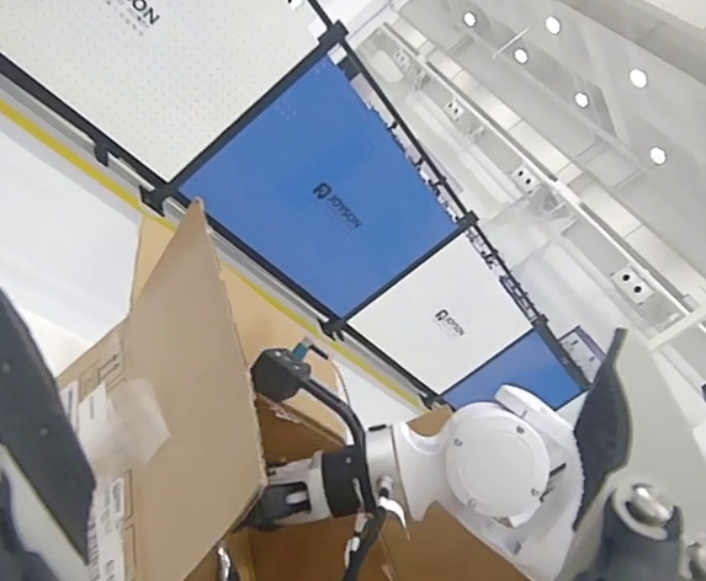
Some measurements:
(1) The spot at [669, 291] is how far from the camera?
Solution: 7.105 m
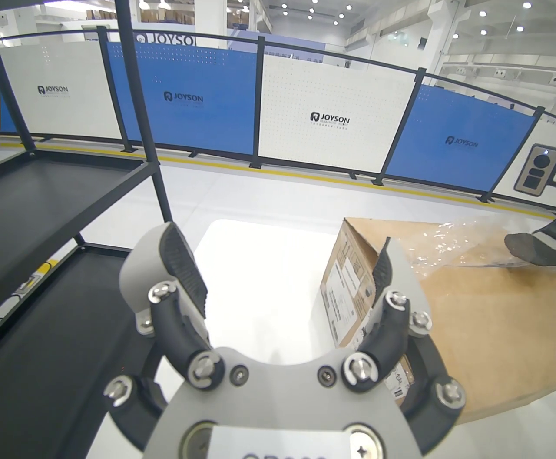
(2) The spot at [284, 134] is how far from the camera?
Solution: 2.260 m
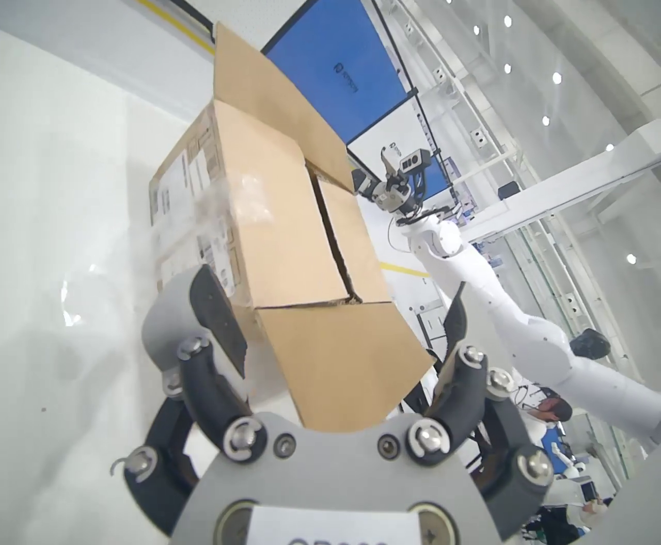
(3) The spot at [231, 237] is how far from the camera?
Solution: 0.213 m
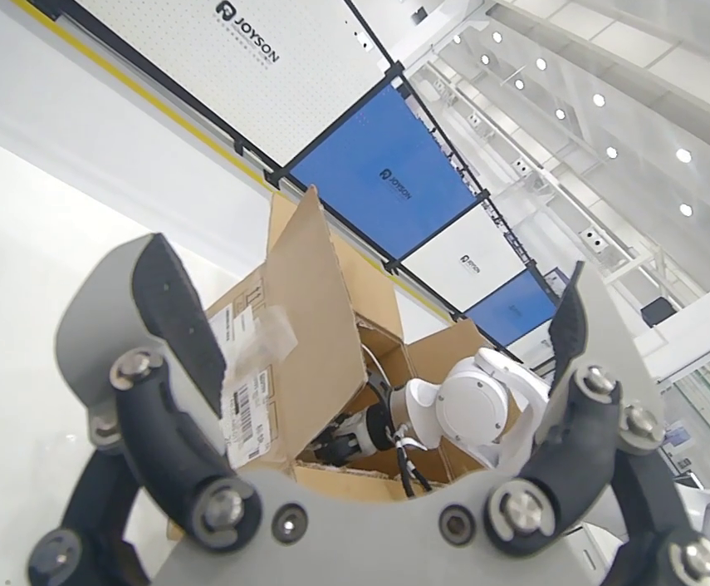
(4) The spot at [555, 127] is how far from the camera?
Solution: 7.044 m
